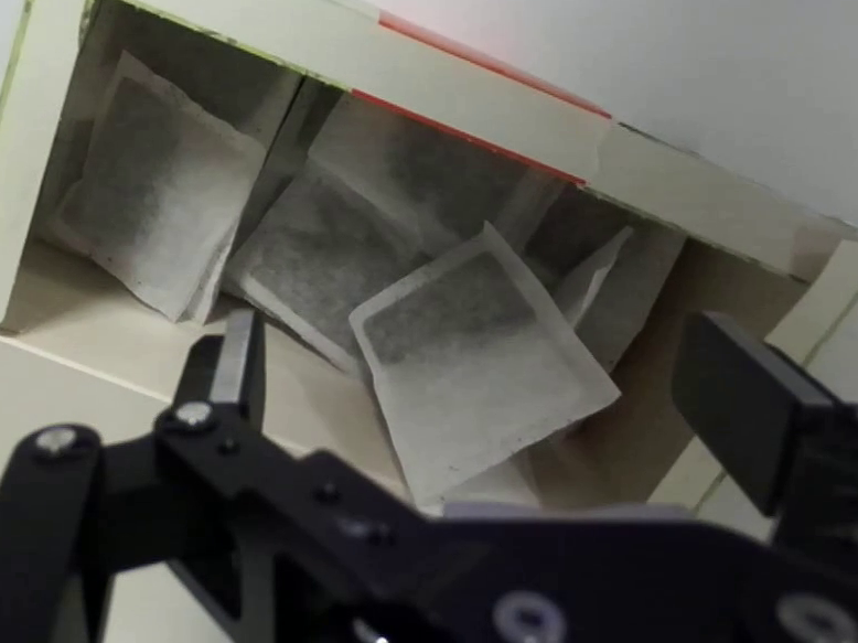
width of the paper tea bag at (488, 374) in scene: 2.6 inches
